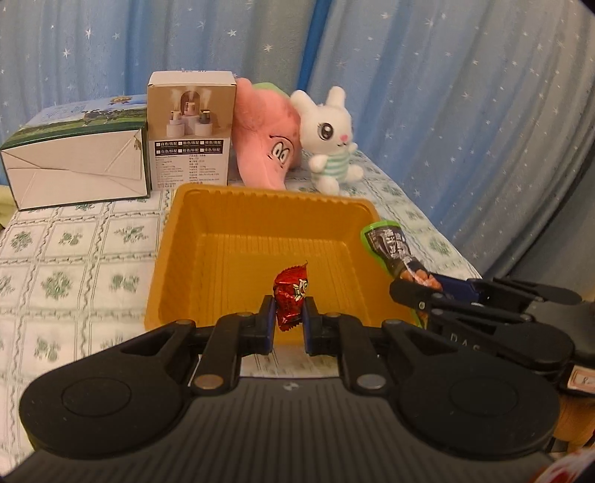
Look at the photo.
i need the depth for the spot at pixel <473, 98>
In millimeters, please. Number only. 602
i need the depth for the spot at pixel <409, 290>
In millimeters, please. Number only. 184
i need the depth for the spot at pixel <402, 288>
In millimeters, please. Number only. 190
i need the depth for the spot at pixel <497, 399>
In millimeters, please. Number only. 42
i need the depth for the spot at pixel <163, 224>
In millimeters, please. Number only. 367
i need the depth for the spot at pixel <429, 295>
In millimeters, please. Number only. 166
